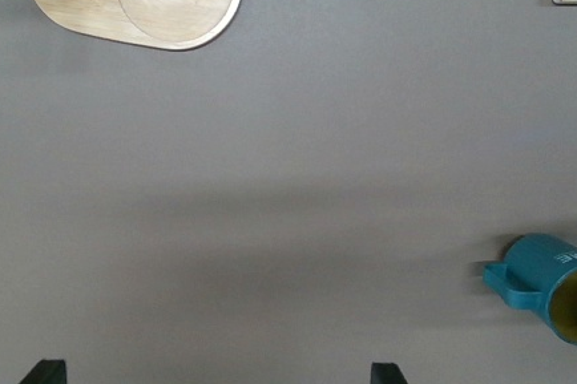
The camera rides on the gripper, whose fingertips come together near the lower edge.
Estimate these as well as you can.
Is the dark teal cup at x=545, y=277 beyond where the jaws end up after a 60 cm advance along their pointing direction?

no

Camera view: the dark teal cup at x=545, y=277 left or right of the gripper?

right

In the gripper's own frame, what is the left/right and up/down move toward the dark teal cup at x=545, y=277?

right: 27.6 cm, then down: 5.5 cm

